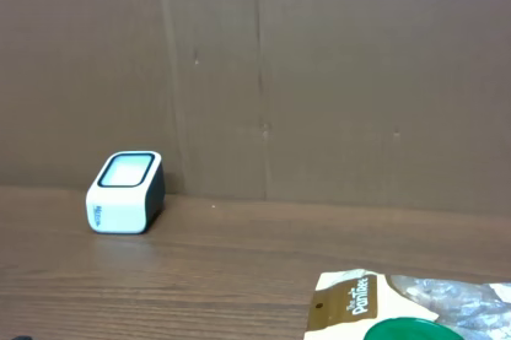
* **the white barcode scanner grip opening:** 11.5 cm
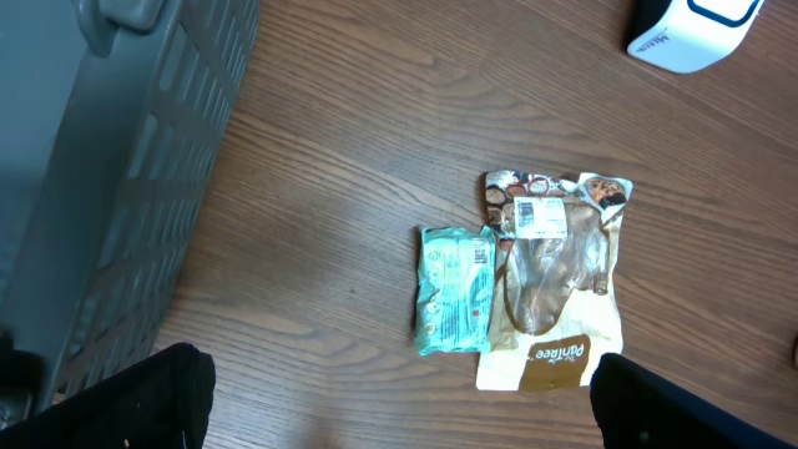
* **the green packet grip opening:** 6.9 cm
